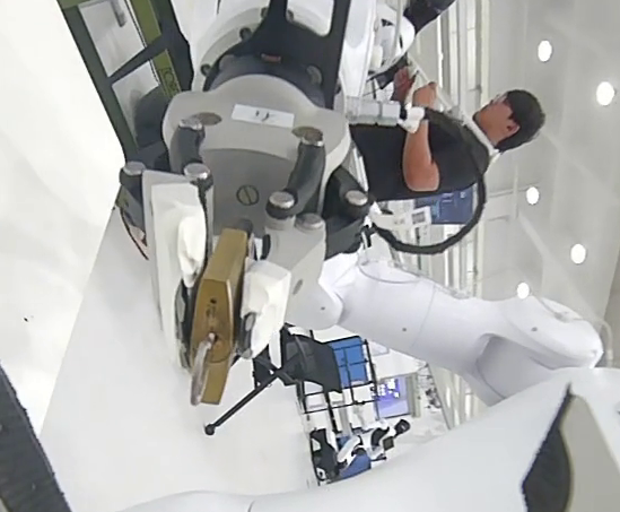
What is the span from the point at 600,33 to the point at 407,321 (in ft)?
16.553

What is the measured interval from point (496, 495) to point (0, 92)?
0.533 meters

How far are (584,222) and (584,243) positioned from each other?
0.703 ft

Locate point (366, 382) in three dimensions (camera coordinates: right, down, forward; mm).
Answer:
(521, 1152, 4891)

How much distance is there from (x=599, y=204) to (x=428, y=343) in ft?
17.107

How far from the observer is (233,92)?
0.753 feet

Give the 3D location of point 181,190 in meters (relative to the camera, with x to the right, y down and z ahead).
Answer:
(-0.036, -0.018, 0.159)

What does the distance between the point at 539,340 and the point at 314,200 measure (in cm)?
45.1

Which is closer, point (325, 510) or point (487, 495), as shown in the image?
point (487, 495)

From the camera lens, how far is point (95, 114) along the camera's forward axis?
0.692 meters

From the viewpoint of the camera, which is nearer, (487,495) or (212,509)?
(487,495)

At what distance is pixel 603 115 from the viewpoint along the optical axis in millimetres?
4855

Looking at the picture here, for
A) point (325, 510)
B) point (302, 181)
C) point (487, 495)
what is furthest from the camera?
point (325, 510)

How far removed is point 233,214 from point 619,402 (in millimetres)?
362

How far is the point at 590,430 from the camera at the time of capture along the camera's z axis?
4.05 inches

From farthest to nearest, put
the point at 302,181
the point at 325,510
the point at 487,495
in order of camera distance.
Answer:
the point at 325,510, the point at 487,495, the point at 302,181

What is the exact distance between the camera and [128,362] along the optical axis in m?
2.124

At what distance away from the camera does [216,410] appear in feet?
10.105

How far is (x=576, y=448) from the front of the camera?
0.098 meters

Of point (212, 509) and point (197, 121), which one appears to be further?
point (212, 509)

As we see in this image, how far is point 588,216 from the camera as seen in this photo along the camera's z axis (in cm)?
530.5

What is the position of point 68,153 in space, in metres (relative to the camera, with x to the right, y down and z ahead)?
(-0.256, -0.108, 0.596)

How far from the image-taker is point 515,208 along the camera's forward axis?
620.5 centimetres
